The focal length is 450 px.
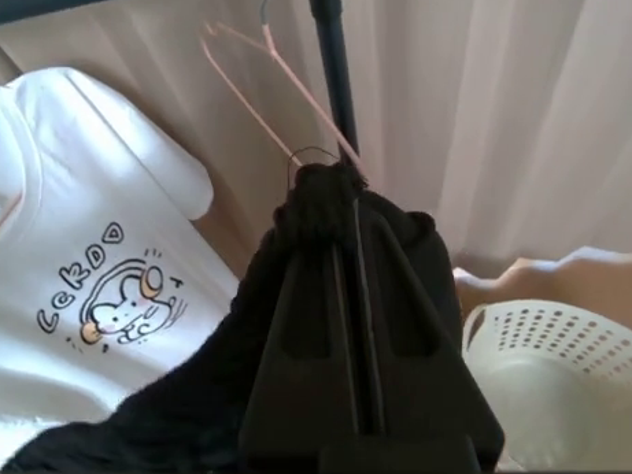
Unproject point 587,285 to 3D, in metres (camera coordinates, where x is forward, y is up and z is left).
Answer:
(1.332, -0.145, -0.809)

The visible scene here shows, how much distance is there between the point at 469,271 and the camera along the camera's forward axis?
1.36 metres

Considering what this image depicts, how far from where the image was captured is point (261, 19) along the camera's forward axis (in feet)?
2.02

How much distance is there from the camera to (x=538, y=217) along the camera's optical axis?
3.658 feet

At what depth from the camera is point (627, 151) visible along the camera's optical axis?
0.92 metres

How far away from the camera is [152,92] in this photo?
2.156 ft

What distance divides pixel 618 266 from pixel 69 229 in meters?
1.46

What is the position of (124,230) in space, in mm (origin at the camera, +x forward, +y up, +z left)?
(653, 9, 281)

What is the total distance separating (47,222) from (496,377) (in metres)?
1.14

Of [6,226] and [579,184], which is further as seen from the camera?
[579,184]

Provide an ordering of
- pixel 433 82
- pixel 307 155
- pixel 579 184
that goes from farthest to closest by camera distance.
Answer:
pixel 579 184, pixel 307 155, pixel 433 82

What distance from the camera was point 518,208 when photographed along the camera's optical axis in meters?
1.07

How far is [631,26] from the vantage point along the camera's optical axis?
667 mm

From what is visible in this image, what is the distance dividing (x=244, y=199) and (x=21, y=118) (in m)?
0.44

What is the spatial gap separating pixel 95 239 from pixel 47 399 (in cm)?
21.1

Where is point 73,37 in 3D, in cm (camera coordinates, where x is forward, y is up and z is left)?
(58.5, 26.5, 32.2)

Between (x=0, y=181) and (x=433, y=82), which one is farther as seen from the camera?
(x=433, y=82)

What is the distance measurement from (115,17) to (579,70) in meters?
0.70

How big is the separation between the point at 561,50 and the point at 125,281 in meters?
0.76

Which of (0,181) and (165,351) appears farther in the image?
(165,351)

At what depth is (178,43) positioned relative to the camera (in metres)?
0.61

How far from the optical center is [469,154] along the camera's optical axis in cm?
89.2

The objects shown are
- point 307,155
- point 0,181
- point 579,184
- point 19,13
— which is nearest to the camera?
point 19,13
